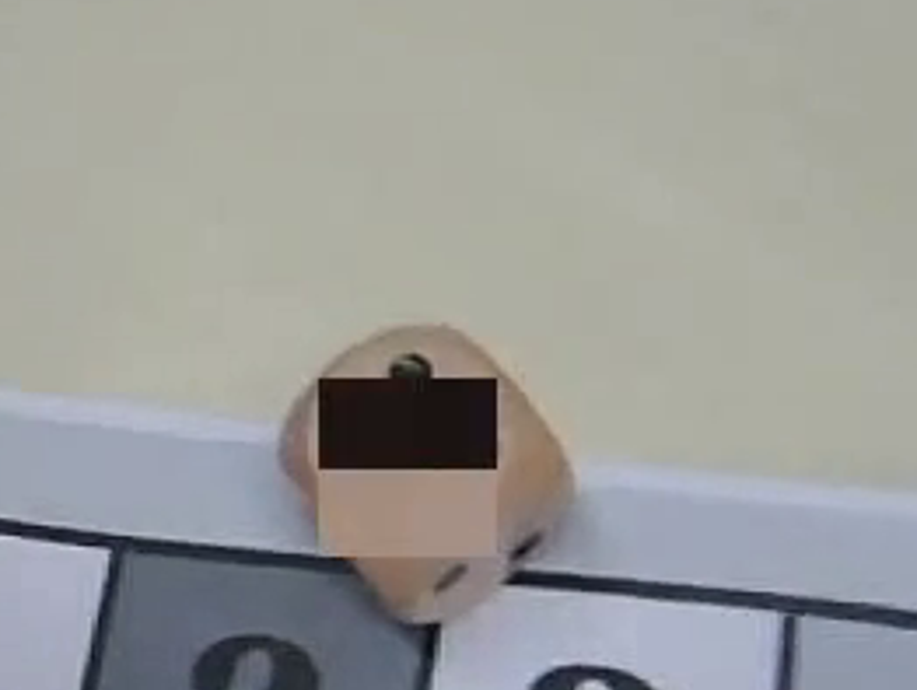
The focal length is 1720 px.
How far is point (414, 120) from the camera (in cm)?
25.9
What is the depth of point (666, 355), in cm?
23.9
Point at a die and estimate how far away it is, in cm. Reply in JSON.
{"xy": [428, 471], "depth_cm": 20.8}
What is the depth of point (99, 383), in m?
0.26
